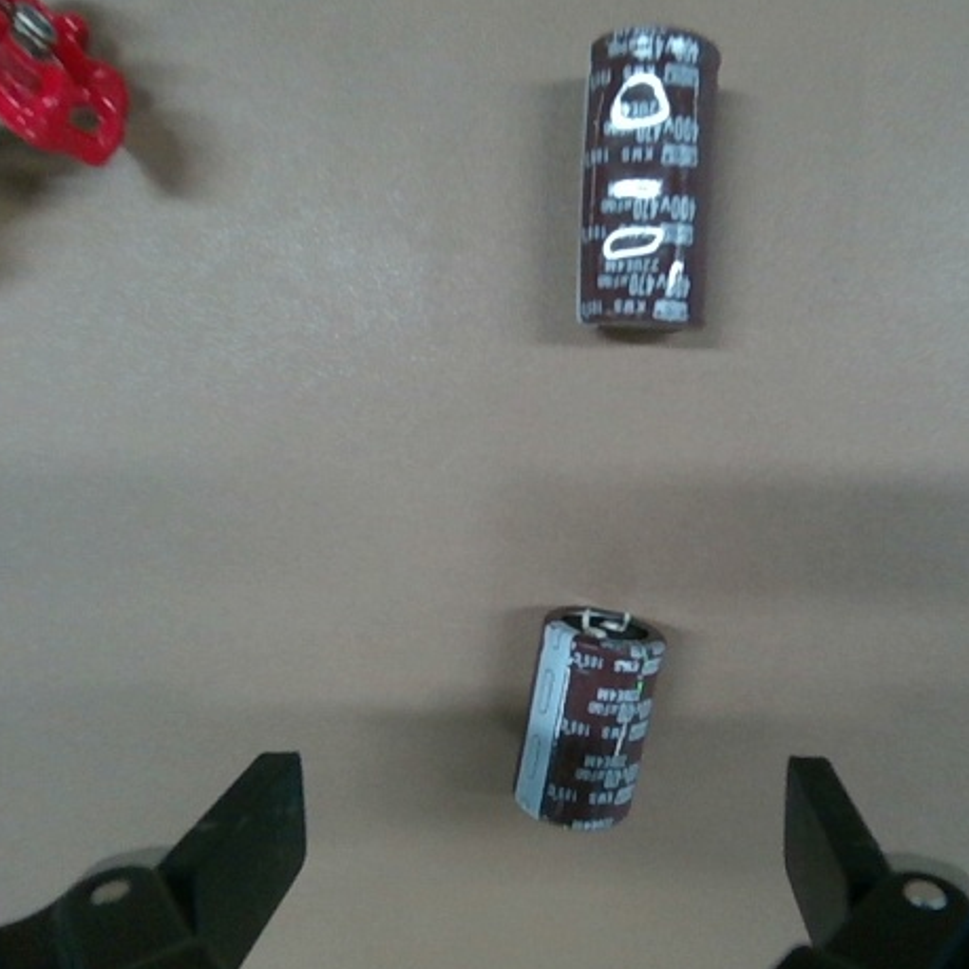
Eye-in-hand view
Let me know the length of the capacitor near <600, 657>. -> 0.052 m
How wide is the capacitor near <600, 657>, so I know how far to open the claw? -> 0.028 m
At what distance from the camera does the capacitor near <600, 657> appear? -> 0.186 m
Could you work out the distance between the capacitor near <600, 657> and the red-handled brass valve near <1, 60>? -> 0.170 m
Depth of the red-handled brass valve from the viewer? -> 0.157 m
